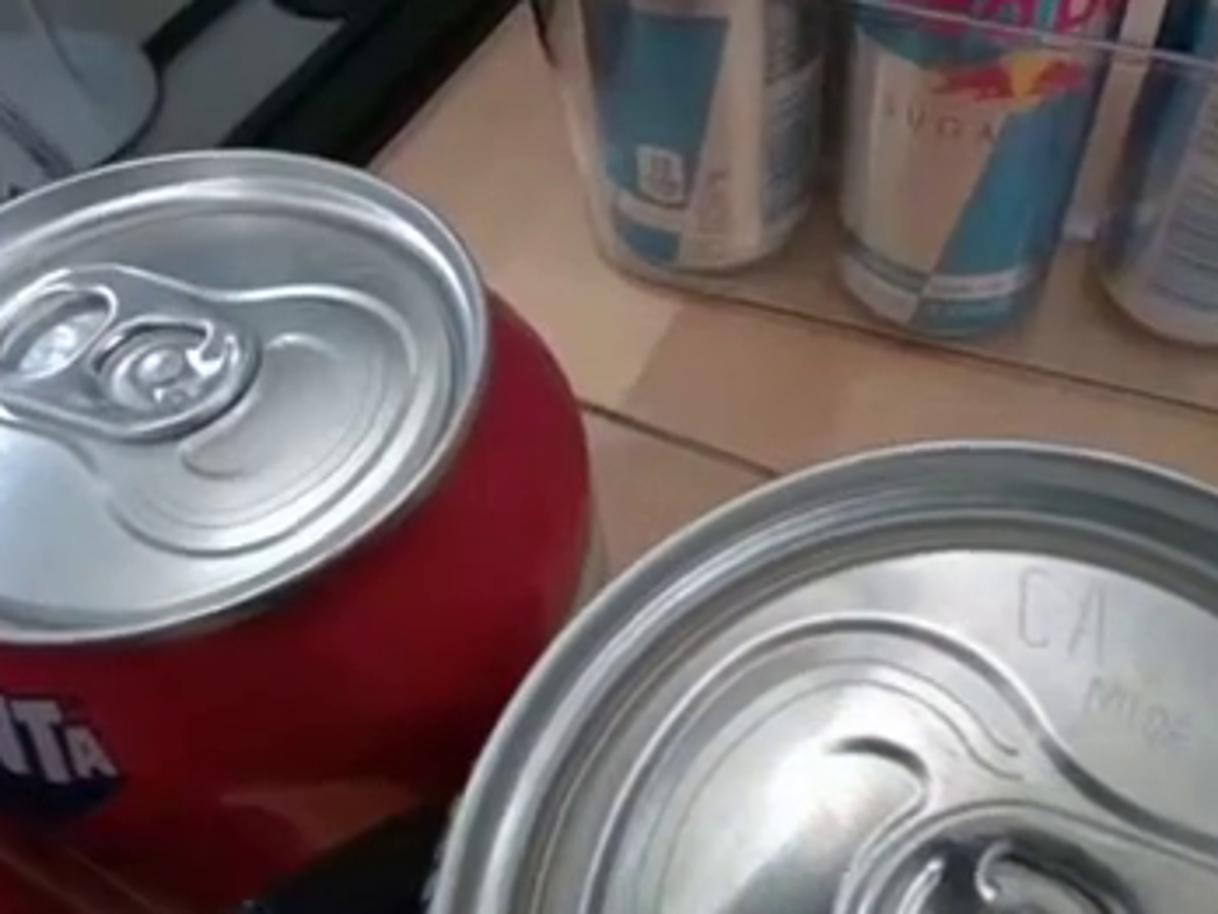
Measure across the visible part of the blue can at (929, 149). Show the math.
True span ≈ 4.7 cm
Edges: (844, 144), (1078, 159)
Span in the image = √((1078 - 844)² + (159 - 144)²) = 234 px
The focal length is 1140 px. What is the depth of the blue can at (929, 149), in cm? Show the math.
Distance = focal length × true span / span in the image = 1140 × 4.7 / 234 = 22.9 cm
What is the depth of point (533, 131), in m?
0.308
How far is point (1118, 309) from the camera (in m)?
0.262
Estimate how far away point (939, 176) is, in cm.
22.9
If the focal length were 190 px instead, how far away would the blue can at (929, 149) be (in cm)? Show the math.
Distance = focal length × true span / span in the image = 190 × 4.7 / 234 = 3.8 cm
